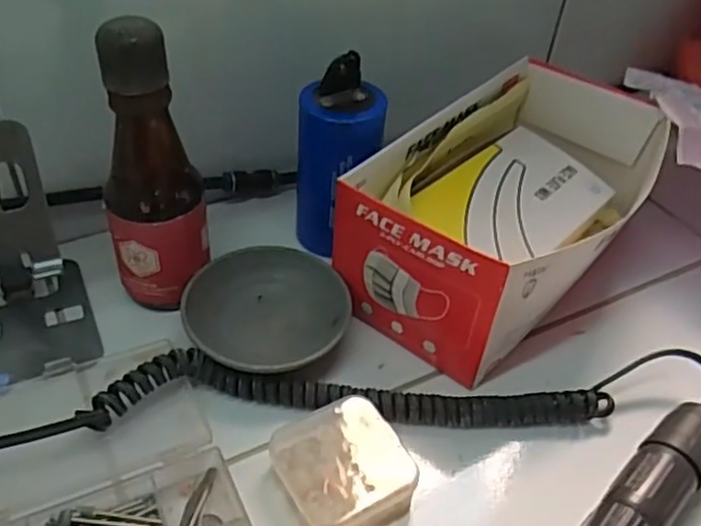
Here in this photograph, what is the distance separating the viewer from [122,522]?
294 millimetres

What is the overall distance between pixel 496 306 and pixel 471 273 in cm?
2.0

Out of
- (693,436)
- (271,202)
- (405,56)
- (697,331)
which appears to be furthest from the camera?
(405,56)

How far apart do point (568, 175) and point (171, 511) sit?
311 mm

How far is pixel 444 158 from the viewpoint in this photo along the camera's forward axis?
437mm

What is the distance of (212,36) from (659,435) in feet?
1.271

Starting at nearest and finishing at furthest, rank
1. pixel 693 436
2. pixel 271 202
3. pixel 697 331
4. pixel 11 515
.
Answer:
pixel 11 515 → pixel 693 436 → pixel 697 331 → pixel 271 202

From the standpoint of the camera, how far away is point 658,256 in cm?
45.1

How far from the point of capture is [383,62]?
2.103ft

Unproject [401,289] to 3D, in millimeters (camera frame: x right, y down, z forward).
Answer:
(27, 14, 362)

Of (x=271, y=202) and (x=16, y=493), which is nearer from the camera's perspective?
(x=16, y=493)

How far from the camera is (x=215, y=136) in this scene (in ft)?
1.713

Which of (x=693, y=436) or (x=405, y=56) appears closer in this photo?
(x=693, y=436)

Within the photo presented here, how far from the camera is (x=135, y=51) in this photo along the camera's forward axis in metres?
0.302

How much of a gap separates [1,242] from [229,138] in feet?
0.714

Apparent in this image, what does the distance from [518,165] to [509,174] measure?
0.044 feet

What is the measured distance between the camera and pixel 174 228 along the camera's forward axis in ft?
1.175

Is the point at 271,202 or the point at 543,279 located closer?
the point at 543,279

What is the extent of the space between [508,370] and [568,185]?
134 millimetres

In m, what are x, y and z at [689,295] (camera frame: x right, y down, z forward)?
(0.209, 0.020, 0.436)

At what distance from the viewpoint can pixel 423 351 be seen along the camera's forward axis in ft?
1.243

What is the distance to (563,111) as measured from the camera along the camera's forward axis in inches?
18.70

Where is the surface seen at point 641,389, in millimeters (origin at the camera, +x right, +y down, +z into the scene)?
(166, 72, 401)
